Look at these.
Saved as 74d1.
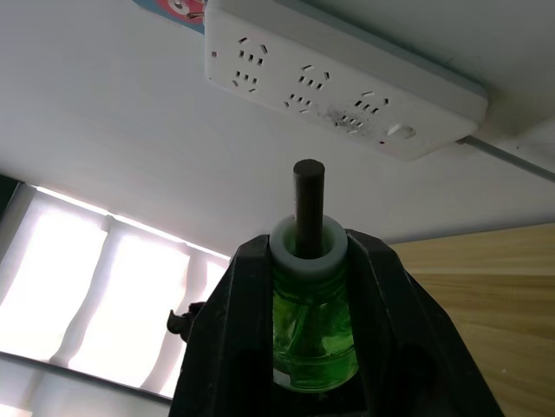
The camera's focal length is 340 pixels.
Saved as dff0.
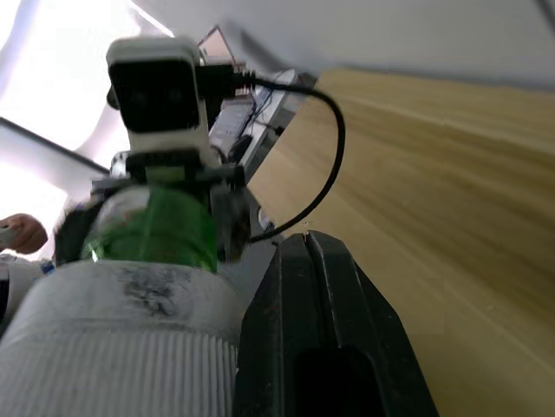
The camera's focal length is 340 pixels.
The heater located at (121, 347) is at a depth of 6.6cm.
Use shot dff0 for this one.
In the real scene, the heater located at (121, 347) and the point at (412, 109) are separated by 45.6cm, point to point.
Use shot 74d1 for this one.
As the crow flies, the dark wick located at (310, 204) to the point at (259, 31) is 14.3cm.
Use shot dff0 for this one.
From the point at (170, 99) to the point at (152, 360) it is 14.7cm.
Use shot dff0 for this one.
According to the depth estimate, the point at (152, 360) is 6.5cm from the camera.
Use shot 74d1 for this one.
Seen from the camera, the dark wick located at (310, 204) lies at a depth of 8.0cm.
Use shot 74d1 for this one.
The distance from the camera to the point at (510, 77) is 20.1cm.
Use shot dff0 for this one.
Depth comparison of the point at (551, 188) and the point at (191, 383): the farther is the point at (551, 188).
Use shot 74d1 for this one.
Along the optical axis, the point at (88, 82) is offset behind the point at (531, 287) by 5.8cm.
